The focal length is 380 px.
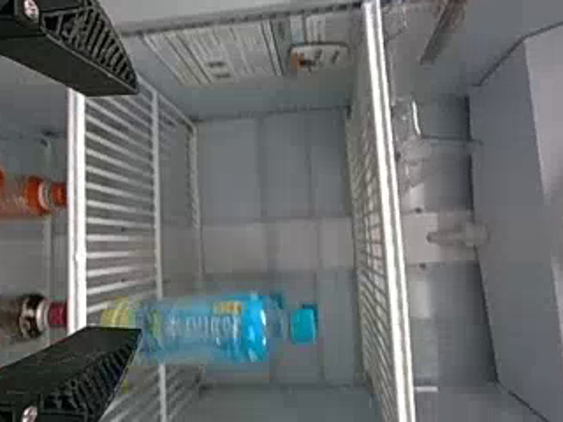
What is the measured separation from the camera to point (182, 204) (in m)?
0.666

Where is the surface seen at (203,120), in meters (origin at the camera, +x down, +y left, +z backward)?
(-0.163, 0.141, -0.687)

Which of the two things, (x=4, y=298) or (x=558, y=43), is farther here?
(x=4, y=298)

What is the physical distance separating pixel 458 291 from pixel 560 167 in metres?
0.269

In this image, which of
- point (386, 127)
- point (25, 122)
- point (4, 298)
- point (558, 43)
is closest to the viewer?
point (386, 127)

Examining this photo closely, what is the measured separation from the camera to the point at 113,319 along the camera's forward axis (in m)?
0.367

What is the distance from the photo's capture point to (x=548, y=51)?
43.6cm

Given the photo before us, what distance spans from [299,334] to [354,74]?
358mm

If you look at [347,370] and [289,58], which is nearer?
[289,58]

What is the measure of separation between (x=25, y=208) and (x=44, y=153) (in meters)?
0.213

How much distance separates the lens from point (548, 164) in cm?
43.2

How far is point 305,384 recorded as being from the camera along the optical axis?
0.650 metres

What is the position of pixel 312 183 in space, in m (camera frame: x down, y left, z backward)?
(-0.048, -0.054, -0.674)

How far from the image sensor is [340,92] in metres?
0.591

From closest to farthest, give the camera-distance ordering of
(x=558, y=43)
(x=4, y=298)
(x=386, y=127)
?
(x=386, y=127), (x=558, y=43), (x=4, y=298)

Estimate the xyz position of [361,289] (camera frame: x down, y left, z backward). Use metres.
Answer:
(0.127, -0.129, -0.619)

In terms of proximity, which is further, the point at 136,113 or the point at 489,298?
the point at 489,298

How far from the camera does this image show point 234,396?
616 mm

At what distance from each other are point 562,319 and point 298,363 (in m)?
0.397

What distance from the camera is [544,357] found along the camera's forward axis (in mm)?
458

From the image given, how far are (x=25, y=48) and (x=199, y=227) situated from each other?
1.848 feet

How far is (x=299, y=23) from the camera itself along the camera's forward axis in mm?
402

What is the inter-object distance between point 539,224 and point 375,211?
202 mm
